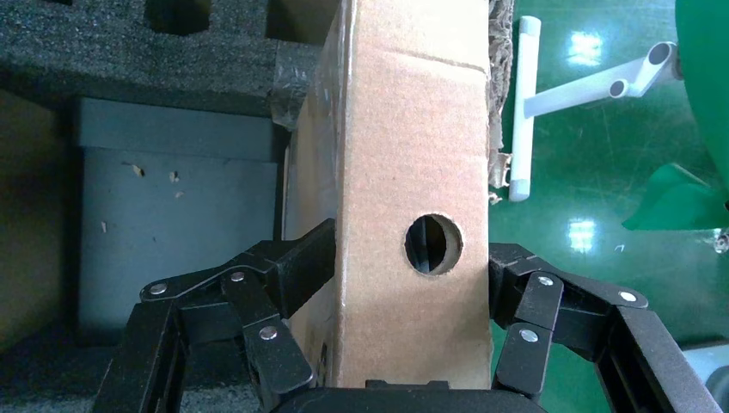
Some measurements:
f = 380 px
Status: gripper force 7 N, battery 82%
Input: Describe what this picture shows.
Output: A black two-fingered gripper is positioned around a brown cardboard piece, with dark grey foam packaging on the left and a shiny green floor on the right.
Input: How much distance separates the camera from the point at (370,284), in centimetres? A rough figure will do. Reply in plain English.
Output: The camera is 12 cm from the point at (370,284).
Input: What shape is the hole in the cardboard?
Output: The hole is round.
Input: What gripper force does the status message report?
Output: The reported gripper force is 7 N.
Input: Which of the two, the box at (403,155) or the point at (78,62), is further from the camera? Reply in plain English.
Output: The point at (78,62) is more distant.
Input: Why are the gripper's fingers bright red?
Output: The gripper's fingers are not red; they are black.
